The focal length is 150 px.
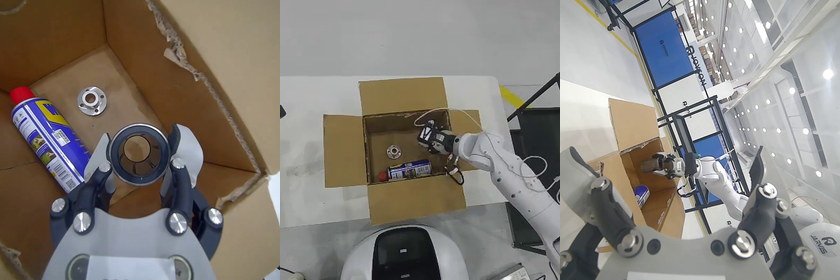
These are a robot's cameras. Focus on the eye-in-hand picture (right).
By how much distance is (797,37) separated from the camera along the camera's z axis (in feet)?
12.828

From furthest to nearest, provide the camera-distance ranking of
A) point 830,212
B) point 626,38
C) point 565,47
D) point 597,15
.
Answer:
point 830,212 > point 626,38 > point 597,15 > point 565,47

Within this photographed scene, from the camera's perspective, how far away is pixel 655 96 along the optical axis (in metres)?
3.313

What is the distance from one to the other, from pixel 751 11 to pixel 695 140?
404.6 centimetres

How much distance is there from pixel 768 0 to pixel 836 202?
599.5 centimetres

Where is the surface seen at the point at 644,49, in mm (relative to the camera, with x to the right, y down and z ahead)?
(-1244, -2036, 3227)

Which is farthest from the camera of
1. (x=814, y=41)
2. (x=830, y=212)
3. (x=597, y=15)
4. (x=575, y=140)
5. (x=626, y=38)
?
(x=830, y=212)

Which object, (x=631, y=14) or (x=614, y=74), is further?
(x=631, y=14)

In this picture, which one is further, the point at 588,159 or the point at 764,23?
the point at 764,23

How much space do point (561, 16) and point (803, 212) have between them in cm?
244.8

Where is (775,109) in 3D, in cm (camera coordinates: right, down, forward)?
(275.3, -111.2, 563.0)

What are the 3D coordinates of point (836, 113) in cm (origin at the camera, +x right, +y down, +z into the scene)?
(365.0, -72.0, 411.5)

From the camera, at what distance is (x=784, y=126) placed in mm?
5532

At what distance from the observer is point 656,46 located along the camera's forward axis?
3.202 meters

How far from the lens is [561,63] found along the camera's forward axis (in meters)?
1.126

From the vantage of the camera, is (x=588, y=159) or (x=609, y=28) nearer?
(x=588, y=159)

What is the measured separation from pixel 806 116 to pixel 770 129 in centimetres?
145.3

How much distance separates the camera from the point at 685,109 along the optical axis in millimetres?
1126

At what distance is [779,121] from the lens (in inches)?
223.44

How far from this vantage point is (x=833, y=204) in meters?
4.604

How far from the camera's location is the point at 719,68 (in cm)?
584.5

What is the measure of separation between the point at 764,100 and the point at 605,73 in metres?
5.533

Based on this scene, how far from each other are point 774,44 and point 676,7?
9.566 feet
